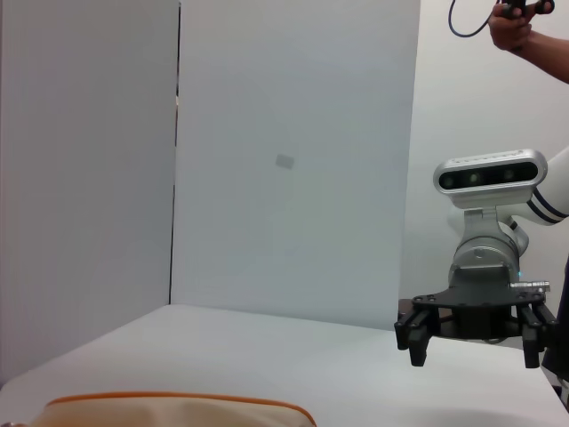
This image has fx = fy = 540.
point (x=499, y=64) distance from viewpoint = 155.1 centimeters.
point (x=323, y=90) depth = 89.1 centimeters.
d(point (x=499, y=64), point (x=265, y=167)) = 97.0 centimeters.
point (x=389, y=301)/point (x=41, y=353) closer to camera = Point (x=41, y=353).
